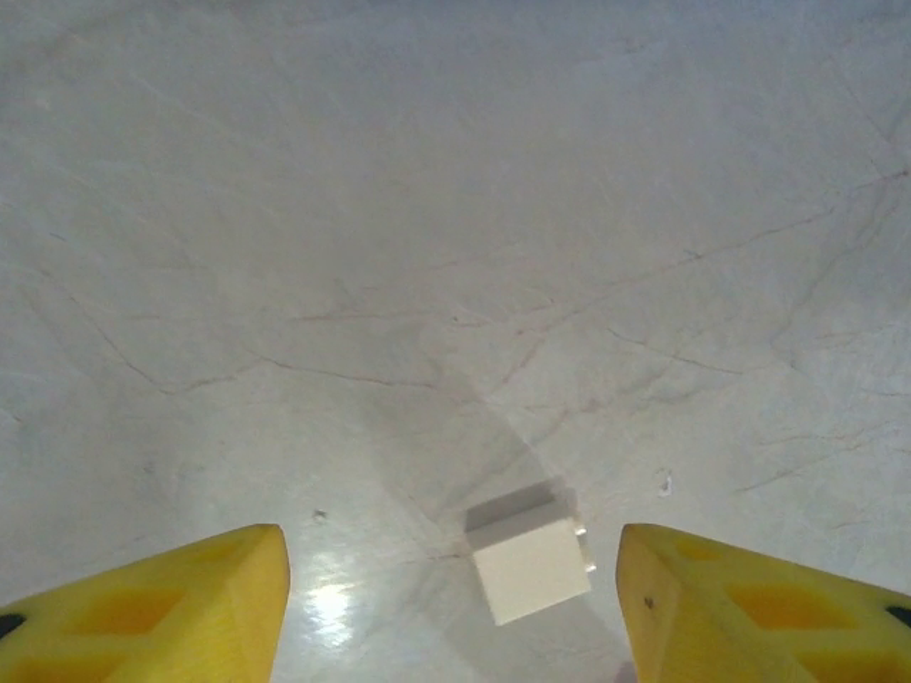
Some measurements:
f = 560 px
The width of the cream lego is 4.0 cm.
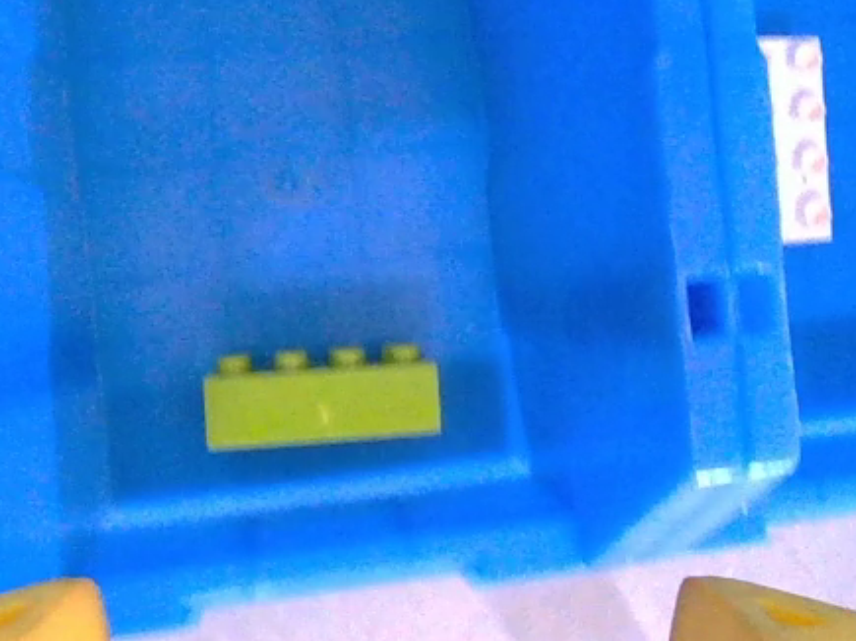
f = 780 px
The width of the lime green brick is 2.2 cm.
